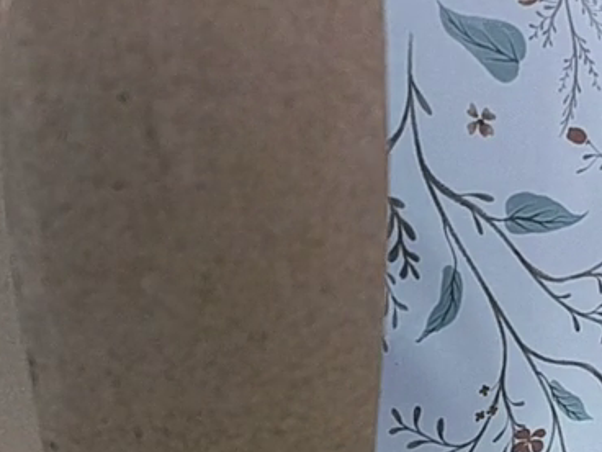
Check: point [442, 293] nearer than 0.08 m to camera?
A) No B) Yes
A
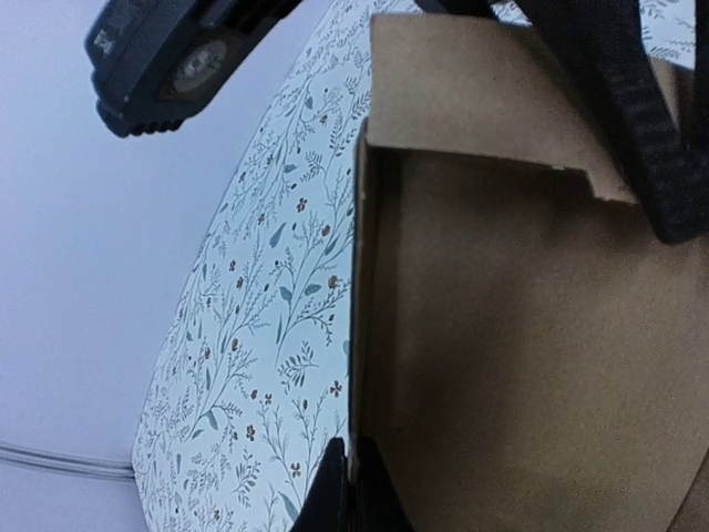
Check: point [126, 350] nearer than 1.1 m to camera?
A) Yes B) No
A
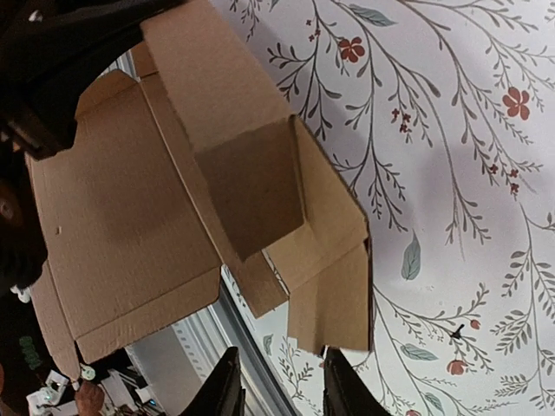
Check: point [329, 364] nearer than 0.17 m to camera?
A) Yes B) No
A
